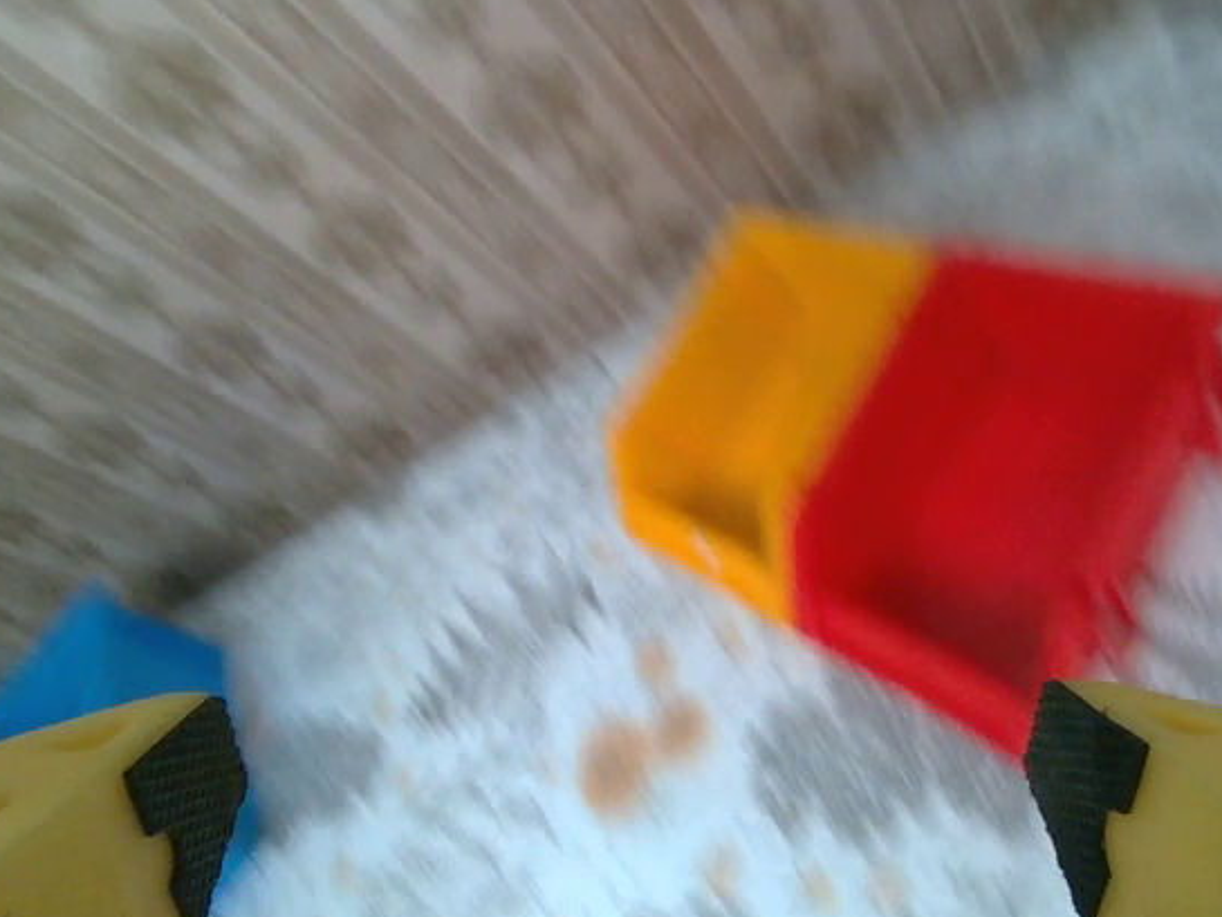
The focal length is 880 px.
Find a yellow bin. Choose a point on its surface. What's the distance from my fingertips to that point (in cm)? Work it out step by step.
Where the fingertips would meet: pixel (634, 727), depth: about 9.3 cm
Yellow bin: pixel (788, 328), depth: about 50.3 cm
Ahead = object depth - fingertip depth = 50.3 - 9.3 = 41.0 cm
Right of the fingertips: about 9.3 cm
Down from the fingertips: about -7.3 cm
Distance = sqrt(ahead^2 + right^2 + down^2) = sqrt(41.0^2 + 9.3^2 + (-7.3)^2) = 42.7 cm
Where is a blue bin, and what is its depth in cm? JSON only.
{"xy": [106, 658], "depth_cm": 60.3}
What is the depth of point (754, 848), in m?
0.380
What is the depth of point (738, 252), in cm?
46.7
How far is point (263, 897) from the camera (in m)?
0.543
